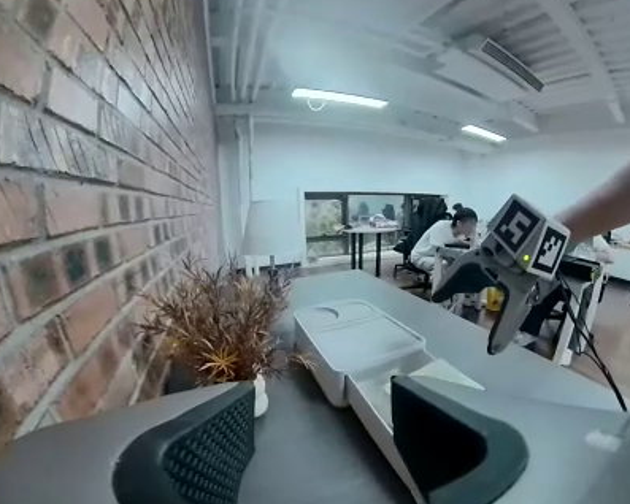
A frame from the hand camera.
Q1. Estimate the camera's range to the spot at pixel column 238, row 114. [m] Number only.
A1. 3.0

Q2. Which one is less deep in the scene, the spot at pixel column 387, row 61 or the box at column 357, row 336?
A2. box at column 357, row 336

Q3. Say the depth of the spot at pixel column 427, row 222. [m] Number only.
A3. 2.8

Q4. Work out whether the spot at pixel column 159, row 65 or the spot at pixel column 343, row 122 is the more distant one.
A4. spot at pixel column 343, row 122

Q5. Along the viewing direction, how far away is the spot at pixel column 222, row 306 in m? Number only.
A5. 0.3

Q6. Quick sanity check: the spot at pixel column 502, row 179 more than 3 meters out from the camera? Yes or no?
A6. Yes

